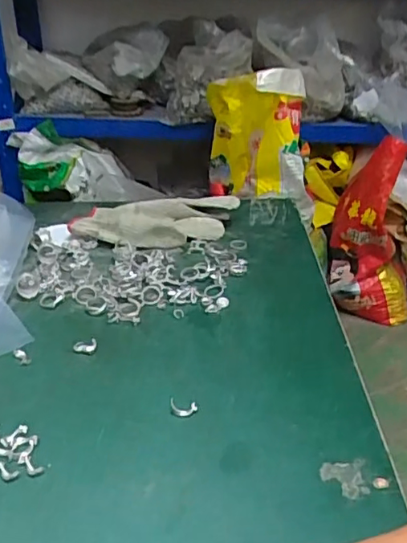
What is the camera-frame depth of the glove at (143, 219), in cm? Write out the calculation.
Edges: (67, 224), (225, 215)
Actual span across the line of sight: about 18.7 cm
Apparent span = sqrt((225 - 67)^2 + (224 - 215)^2) = 158 px
Focal length: about 550 px
Depth = focal length * actual span / apparent span = 550 * 18.7 / 158 = 65.1 cm
